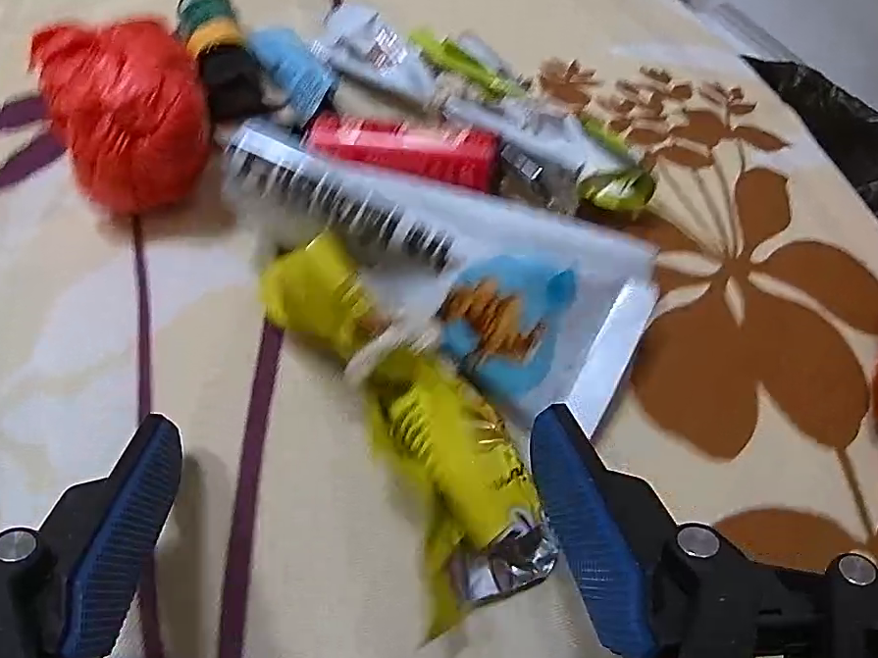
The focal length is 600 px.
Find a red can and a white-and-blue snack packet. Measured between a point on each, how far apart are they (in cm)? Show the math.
Red can: at (406, 147), depth ~ 14.9 cm
White-and-blue snack packet: at (475, 279), depth ~ 12.0 cm
Offset across the image ~ 3.5 cm
Depth offset = 14.9 - 12.0 = 2.9 cm
Distance = sqrt(offset across the image**2 + depth offset**2) = sqrt(3.5**2 + 2.9**2) = 4.5 cm
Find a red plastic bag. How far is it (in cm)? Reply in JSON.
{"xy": [127, 118], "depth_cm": 14.1}
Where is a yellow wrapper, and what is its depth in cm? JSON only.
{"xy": [445, 436], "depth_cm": 10.7}
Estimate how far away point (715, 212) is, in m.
0.17
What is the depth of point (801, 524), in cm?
10.4
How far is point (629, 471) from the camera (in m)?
0.12
